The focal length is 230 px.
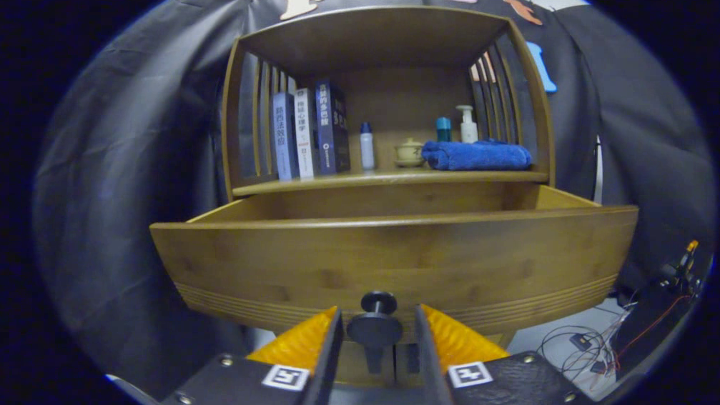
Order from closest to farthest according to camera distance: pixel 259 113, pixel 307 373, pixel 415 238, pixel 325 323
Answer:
1. pixel 307 373
2. pixel 325 323
3. pixel 415 238
4. pixel 259 113

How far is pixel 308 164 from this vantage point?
1.754 ft

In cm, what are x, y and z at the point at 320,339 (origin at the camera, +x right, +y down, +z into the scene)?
(-2.2, 7.8, 9.8)

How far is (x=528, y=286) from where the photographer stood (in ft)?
0.447

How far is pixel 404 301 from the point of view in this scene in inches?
6.05

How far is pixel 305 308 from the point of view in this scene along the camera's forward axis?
17.0cm

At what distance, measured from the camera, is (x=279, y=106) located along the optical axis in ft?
1.637

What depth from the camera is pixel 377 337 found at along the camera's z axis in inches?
5.01

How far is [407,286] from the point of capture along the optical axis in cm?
15.1

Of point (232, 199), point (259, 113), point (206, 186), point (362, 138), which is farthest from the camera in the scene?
point (206, 186)

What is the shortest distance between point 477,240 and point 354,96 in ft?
2.089

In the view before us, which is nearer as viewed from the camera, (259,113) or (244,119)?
(259,113)

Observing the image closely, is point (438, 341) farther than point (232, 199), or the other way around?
point (232, 199)

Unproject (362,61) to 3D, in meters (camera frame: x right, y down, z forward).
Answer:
(-0.003, -0.458, 0.543)

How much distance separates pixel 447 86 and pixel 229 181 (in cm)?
63.7

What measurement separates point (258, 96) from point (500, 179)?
1.693ft

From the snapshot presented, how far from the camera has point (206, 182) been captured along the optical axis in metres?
0.692

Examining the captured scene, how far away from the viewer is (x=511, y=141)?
417 millimetres

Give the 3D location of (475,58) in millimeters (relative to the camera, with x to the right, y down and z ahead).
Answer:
(297, -468, 464)

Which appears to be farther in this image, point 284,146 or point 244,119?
point 244,119

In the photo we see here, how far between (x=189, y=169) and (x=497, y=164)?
0.845 m

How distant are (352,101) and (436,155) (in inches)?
15.13

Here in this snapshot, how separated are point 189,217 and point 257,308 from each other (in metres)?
0.653
